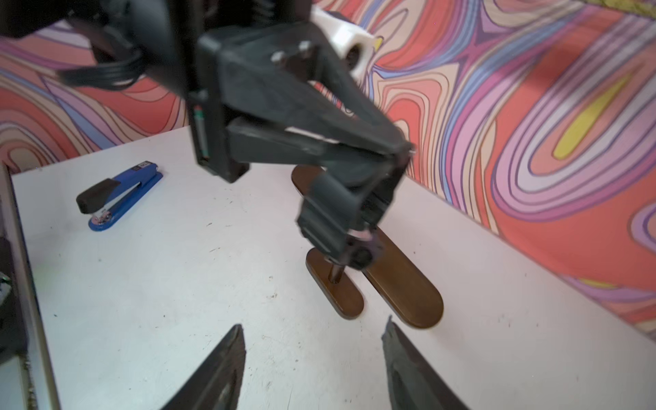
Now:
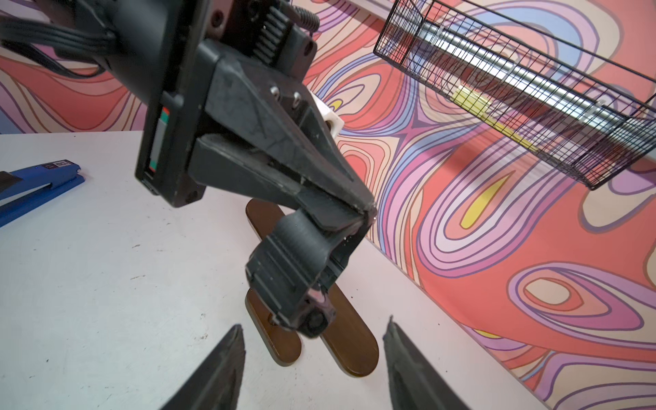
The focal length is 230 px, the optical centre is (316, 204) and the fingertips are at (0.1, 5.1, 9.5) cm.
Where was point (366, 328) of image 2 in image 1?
[425, 281]
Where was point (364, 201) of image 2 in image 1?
[388, 144]
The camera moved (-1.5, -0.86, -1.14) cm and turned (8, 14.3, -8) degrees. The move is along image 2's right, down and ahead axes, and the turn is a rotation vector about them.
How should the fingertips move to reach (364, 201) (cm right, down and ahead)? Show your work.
Same point in image 1: (388, 144)
Lens distortion: small
Without the rotation = (388, 144) rotated by (-8, -14.3, 8) degrees = (332, 185)
Shift in x = 332 - 364 = -32 px
Pixels from centre = 332 - 316 = 16 px
Depth = (focal length * move right - pixels from centre * move ahead) / shift = (230 * (-1.5) - 16 * (-1.14)) / (-32) = (-345 - (-18.24)) / (-32) = -326.76 / (-32) = 10.2 cm
Right of the camera = (x - centre x) * depth / focal length = (364 - 316) * 10.2 / 230 = 2.1 cm
Down from the camera = (y - centre y) * depth / focal length = (201 - 204) * 10.2 / 230 = -0.1 cm
From the fingertips = (right, down, depth) - fingertips = (2.1, -0.1, 10.2) - (0.1, 5.1, 9.5) = (2.0, -5.2, 0.7) cm
Between the fingers? no
